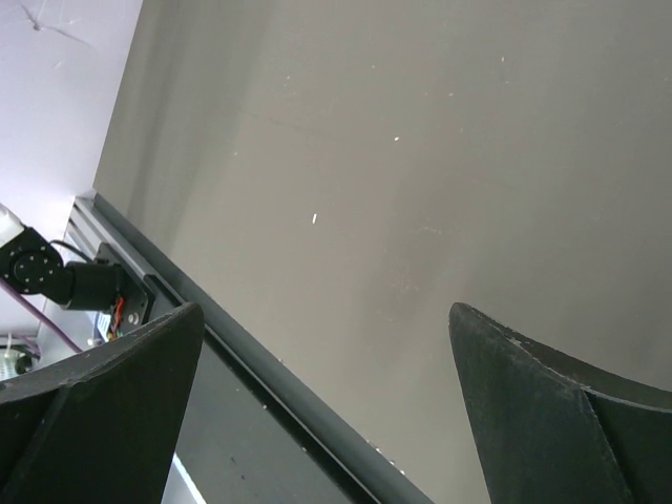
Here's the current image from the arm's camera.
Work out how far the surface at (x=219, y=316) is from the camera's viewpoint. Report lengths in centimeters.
40.6 centimeters
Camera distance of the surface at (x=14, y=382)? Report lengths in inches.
3.1 inches
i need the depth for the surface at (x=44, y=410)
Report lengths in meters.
0.067 meters
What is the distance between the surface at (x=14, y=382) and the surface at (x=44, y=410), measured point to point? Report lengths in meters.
0.018 meters
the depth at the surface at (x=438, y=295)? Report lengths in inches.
9.9 inches
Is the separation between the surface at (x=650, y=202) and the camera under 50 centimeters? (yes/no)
yes
